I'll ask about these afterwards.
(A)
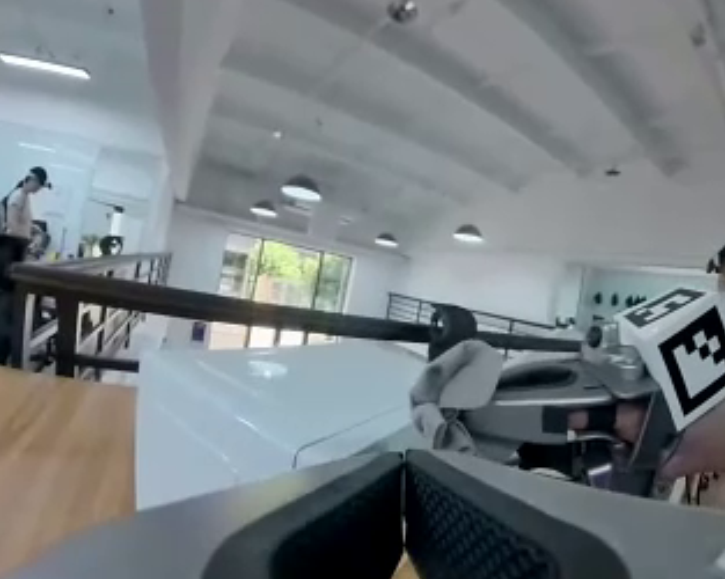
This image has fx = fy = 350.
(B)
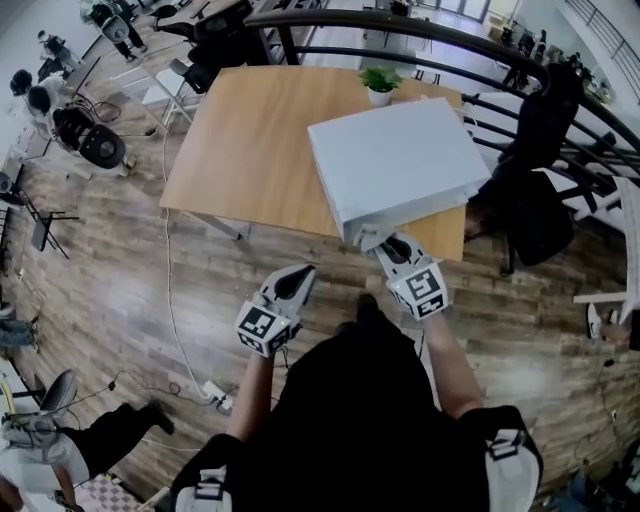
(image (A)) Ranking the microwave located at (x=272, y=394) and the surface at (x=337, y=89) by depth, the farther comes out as the surface at (x=337, y=89).
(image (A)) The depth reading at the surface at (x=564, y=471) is 0.2 m.
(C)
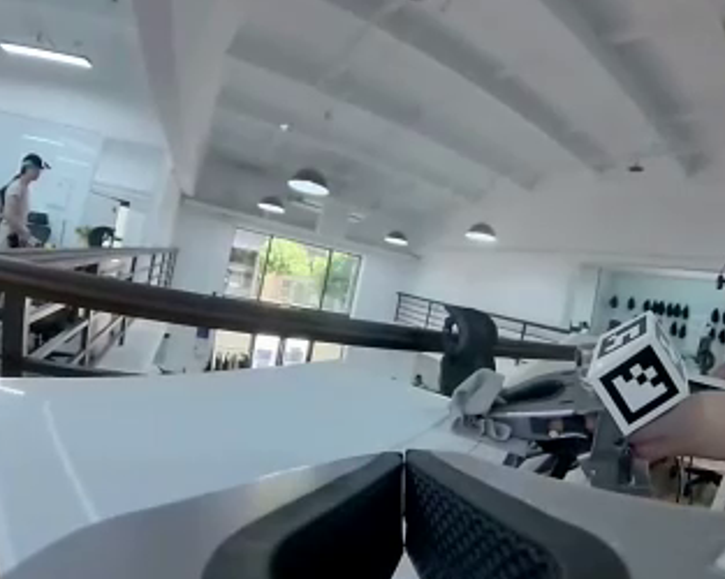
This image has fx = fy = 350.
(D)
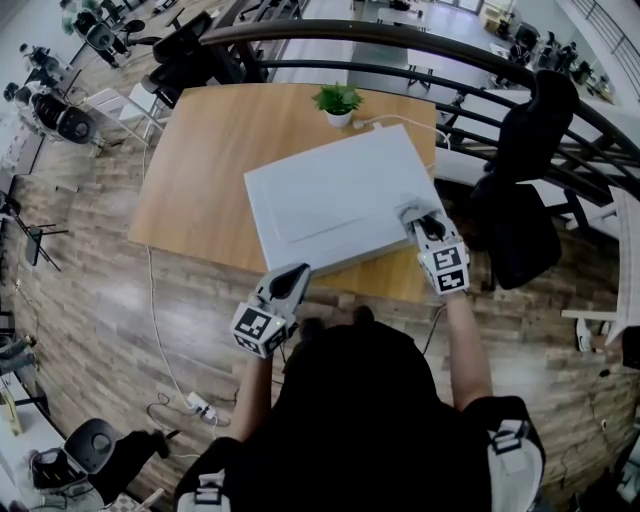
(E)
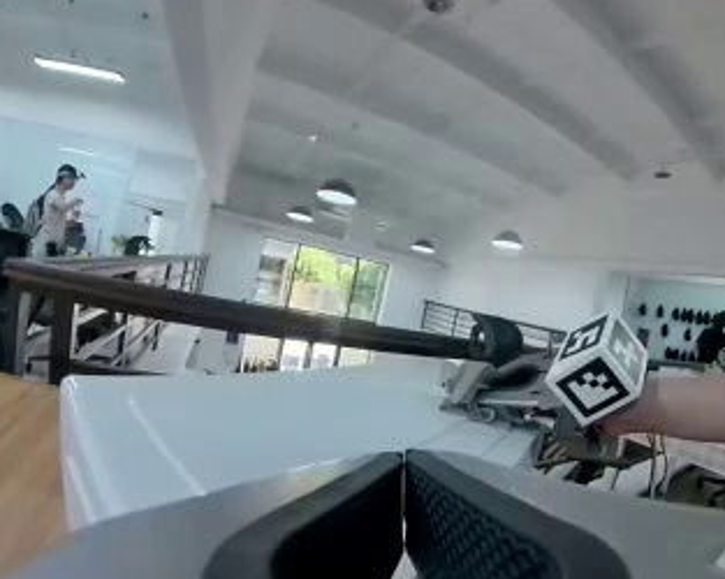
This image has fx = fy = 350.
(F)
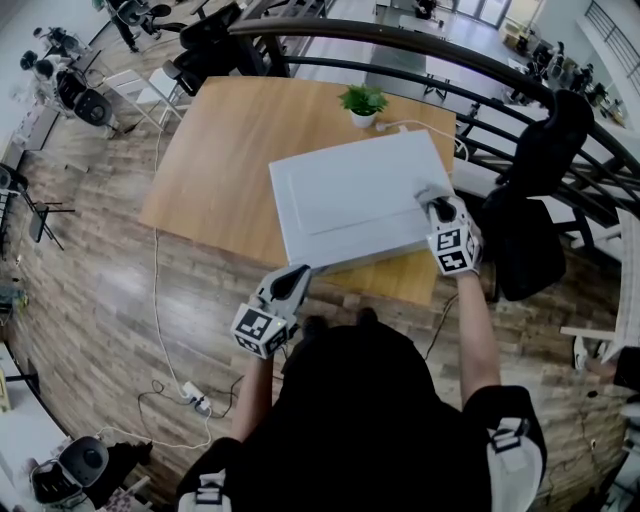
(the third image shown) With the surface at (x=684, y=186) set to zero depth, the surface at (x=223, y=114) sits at 1.4 m.
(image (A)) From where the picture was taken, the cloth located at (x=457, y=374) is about 0.2 m away.
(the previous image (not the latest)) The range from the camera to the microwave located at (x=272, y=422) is 0.3 m.
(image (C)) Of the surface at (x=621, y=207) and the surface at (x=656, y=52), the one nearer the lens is the surface at (x=656, y=52).
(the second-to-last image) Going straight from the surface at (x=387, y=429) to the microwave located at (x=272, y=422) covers 0.1 m.
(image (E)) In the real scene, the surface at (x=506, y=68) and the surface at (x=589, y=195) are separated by 2.9 m, point to point.
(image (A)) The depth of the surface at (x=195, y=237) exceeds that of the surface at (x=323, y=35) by 2.6 m.
